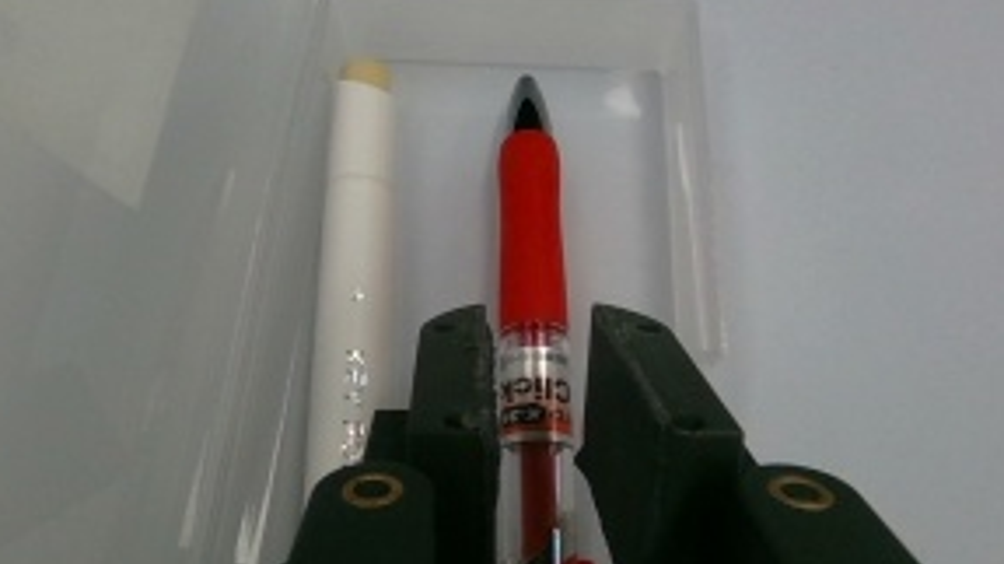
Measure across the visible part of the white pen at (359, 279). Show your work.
True span ≈ 1.2 cm
Endpoints: (318, 276), (388, 282)
Apparent span = √((388 − 318)² + (282 − 276)²) = 70 px
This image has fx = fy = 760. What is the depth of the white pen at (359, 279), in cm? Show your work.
Distance from the camera = focal length × true span ÷ apparent span = 760 × 1.2 ÷ 70 = 13.0 cm
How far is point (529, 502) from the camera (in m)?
0.092
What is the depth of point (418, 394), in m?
0.082
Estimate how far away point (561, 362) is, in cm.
10.1
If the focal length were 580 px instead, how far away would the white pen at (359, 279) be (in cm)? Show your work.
Distance from the camera = focal length × true span ÷ apparent span = 580 × 1.2 ÷ 70 = 9.9 cm
